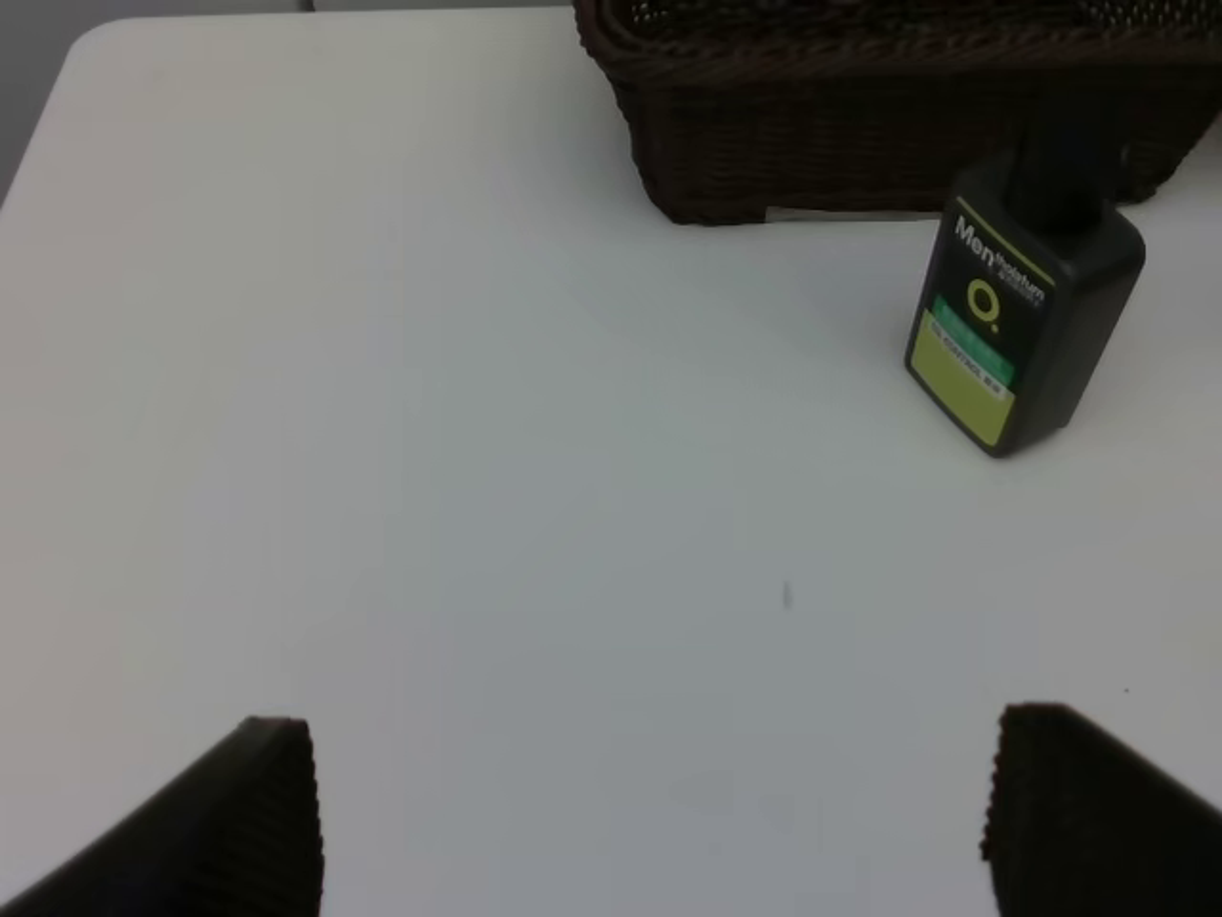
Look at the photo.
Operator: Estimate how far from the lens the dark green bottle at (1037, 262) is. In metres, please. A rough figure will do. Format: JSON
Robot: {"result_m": 0.37}
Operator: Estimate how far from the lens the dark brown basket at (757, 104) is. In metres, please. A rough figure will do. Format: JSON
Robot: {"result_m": 0.46}
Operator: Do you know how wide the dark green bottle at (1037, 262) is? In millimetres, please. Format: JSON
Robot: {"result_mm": 64}
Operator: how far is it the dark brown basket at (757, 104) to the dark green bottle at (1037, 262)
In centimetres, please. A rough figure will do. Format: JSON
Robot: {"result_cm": 14}
